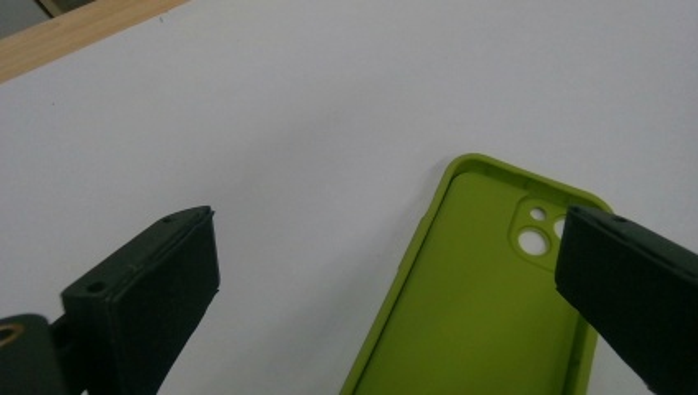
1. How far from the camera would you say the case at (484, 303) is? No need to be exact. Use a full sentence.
Looking through the camera, the case at (484, 303) is about 150 mm away.
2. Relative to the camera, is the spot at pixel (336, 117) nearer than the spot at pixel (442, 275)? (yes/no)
No.
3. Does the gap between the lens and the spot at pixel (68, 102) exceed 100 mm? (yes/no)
Yes.
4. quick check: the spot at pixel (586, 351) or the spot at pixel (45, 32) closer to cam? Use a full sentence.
Comparing the spot at pixel (586, 351) and the spot at pixel (45, 32), the smaller distance from the camera belongs to the spot at pixel (586, 351).
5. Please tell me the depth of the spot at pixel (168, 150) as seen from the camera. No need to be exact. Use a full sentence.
In camera coordinates, the spot at pixel (168, 150) has a depth of 203 mm.
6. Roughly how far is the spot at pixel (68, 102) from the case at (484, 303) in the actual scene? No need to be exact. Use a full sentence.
The segment joining the spot at pixel (68, 102) and the case at (484, 303) has a length of 271 mm.
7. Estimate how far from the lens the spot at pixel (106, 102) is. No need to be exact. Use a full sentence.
From where the picture was taken, the spot at pixel (106, 102) is about 225 mm away.
